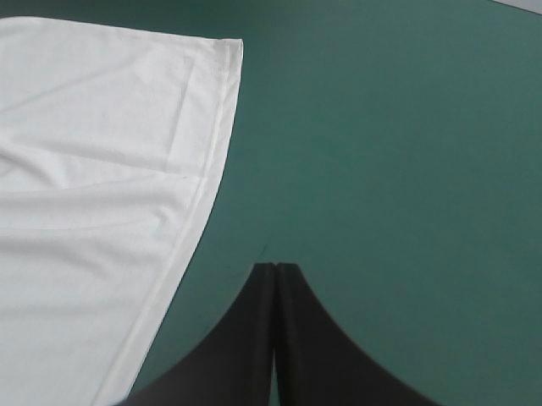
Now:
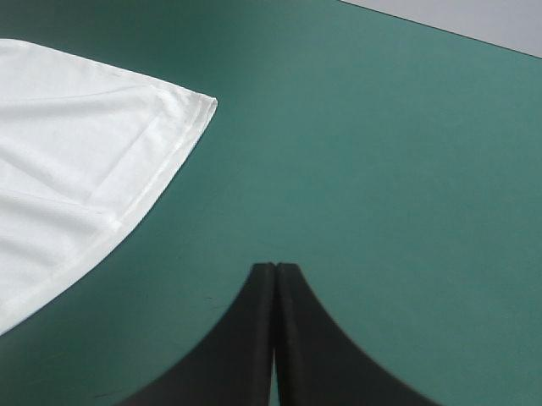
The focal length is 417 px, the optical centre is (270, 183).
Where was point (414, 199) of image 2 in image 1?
[436, 167]
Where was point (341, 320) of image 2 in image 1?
[361, 288]
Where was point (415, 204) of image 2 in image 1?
[437, 172]
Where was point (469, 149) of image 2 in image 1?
[494, 116]
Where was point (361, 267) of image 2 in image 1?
[381, 236]
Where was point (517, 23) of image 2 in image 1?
out of view
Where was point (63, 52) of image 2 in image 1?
[77, 21]
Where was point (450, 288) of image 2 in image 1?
[473, 257]
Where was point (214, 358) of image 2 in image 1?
on the gripper
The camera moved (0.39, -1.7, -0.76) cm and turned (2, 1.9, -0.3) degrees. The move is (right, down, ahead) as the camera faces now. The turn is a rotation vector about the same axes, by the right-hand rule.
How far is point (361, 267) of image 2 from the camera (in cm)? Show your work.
Same point in image 1: (381, 236)
Lens distortion: small
Corrected for the turn = (381, 236) rotated by (-2, -1.9, 0.3) degrees = (367, 251)
Shift in y = 251 - 267 = -16 px
Pixels from centre = 251 - 183 = 68 px
Depth = (focal length * move down - pixels from centre * move ahead) / shift = (417 * (-1.7) - 68 * (-0.76)) / (-16) = (-708.9 - (-51.68)) / (-16) = -657.22 / (-16) = 41.1 cm
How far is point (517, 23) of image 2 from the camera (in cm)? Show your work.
Same point in image 1: out of view, so can't triangulate
Depth: about 55.5 cm
